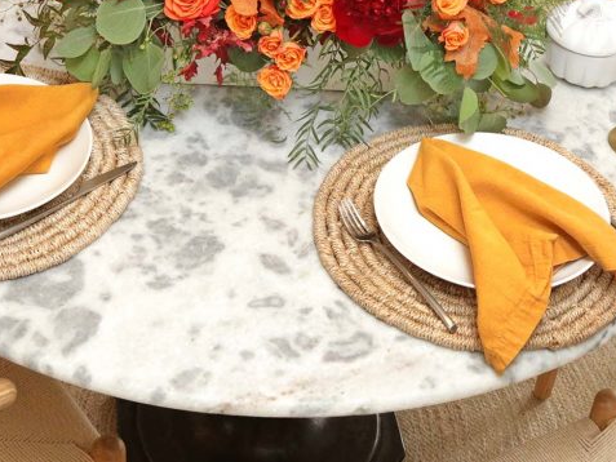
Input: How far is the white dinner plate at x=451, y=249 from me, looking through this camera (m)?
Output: 2.016 metres, roughly.
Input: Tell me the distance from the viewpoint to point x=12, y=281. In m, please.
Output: Around 2.005 metres.
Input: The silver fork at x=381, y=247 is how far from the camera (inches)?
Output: Roughly 80.6 inches.
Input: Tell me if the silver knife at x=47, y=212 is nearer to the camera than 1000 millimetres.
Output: no
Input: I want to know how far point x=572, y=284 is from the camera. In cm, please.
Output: 201.6 centimetres, roughly.
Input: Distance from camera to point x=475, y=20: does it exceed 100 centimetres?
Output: yes
